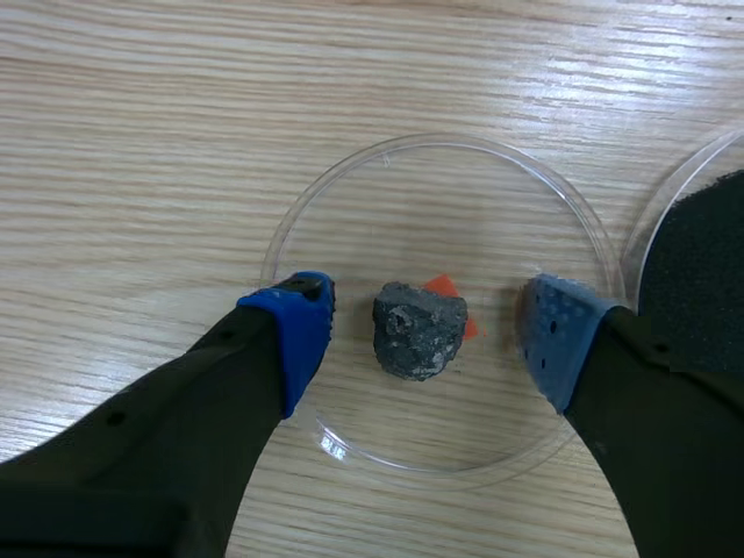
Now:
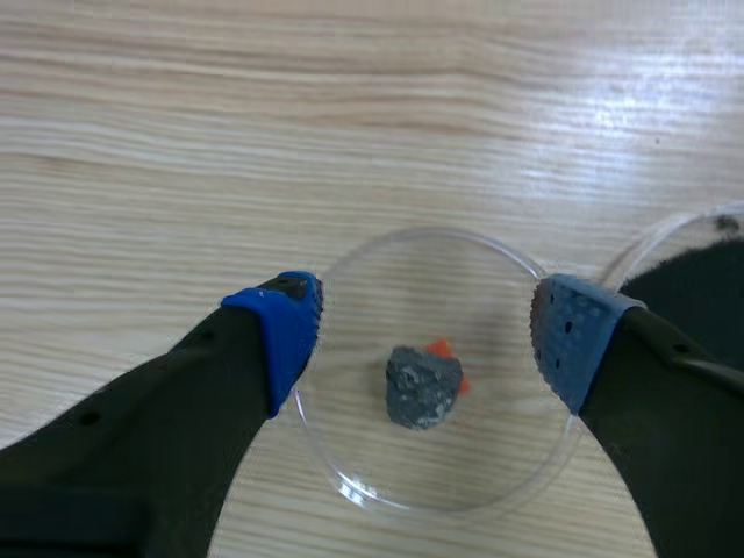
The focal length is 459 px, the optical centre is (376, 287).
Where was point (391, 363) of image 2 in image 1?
[378, 302]
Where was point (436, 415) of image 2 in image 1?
[433, 365]
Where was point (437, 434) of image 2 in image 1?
[437, 385]
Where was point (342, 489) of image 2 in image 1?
[327, 446]
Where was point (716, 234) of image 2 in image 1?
out of view
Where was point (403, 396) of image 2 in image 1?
[393, 342]
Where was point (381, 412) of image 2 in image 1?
[372, 359]
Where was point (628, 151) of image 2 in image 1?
[688, 34]
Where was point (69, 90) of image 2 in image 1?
out of view
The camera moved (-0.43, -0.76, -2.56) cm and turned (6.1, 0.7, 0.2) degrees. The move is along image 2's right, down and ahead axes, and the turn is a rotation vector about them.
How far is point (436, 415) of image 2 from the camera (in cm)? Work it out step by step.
In image 1: (433, 365)
Lens distortion: small
Without the rotation = (433, 365) rotated by (-6.1, -0.7, -0.2) degrees = (429, 416)
Shift in x = 429 − 436 = -7 px, too small to triangulate
Depth by eye ≈ 13.4 cm
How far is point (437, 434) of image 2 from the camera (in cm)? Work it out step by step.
In image 1: (437, 385)
Lens distortion: small
Without the rotation = (437, 385) rotated by (-6.1, -0.7, -0.2) degrees = (433, 437)
Shift in x = 433 − 437 = -4 px, too small to triangulate
Depth by eye ≈ 15.3 cm
